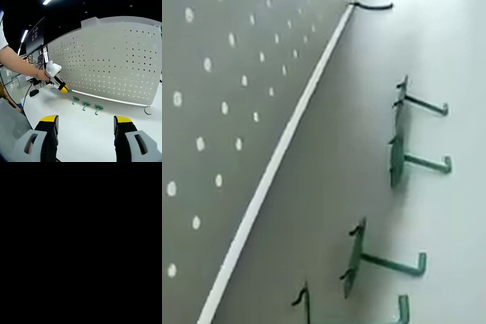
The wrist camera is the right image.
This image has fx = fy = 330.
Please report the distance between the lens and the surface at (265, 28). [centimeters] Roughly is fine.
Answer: 19 centimetres
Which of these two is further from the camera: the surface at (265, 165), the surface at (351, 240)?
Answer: The surface at (265, 165)
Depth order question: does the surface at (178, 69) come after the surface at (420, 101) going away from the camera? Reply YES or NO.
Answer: NO
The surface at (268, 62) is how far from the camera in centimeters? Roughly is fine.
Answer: 20 centimetres
